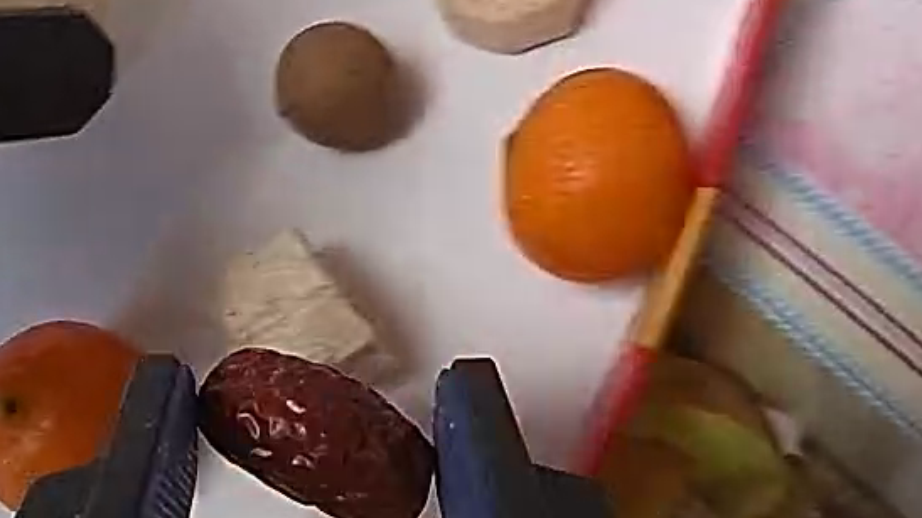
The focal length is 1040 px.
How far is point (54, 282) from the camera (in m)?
0.192
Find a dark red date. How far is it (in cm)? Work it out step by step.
Position in the image: (294, 424)
Opposite edges: (288, 494), (347, 377)
Span in pixels = sqrt((347 - 288)**2 + (494 - 377)**2) = 131 px
Physical span ~ 1.6 cm
Distance = focal length * physical span / span in pixels = 1040 * 1.6 / 131 = 12.7 cm
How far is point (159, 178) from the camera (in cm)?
19.6
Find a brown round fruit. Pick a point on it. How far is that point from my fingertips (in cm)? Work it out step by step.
Where the fingertips would meet: pixel (316, 407), depth ~ 12.9 cm
Brown round fruit: pixel (341, 81), depth ~ 17.2 cm
Forward = object depth - fingertip depth = 17.2 - 12.9 = 4.3 cm
Right of the fingertips ~ 0.4 cm
Down from the fingertips ~ -4.3 cm
Straight-line distance = sqrt(forward**2 + right**2 + down**2) = sqrt(4.3**2 + 0.4**2 + (-4.3)**2) = 6.1 cm
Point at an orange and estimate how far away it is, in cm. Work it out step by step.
Position in the image: (594, 157)
Opposite edges: (585, 70), (608, 281)
Span in pixels = sqrt((608 - 585)**2 + (281 - 70)**2) = 212 px
Physical span ~ 3.2 cm
Distance = focal length * physical span / span in pixels = 1040 * 3.2 / 212 = 15.7 cm
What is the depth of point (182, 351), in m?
0.179
